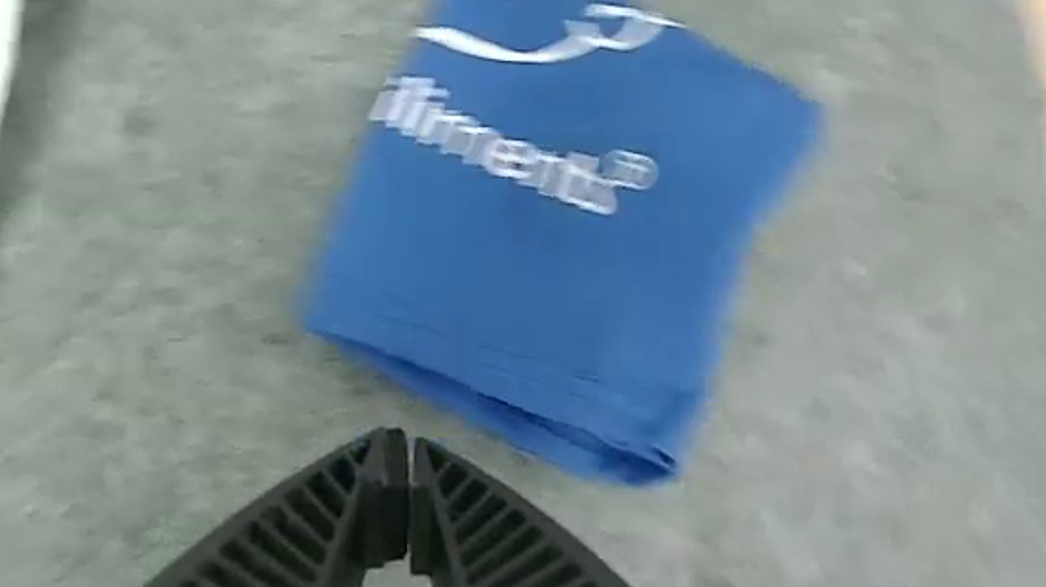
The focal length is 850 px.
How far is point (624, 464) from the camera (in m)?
0.291
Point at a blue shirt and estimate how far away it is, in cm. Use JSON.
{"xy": [560, 204], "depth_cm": 28.1}
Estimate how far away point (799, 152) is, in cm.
30.2
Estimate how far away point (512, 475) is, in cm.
29.9
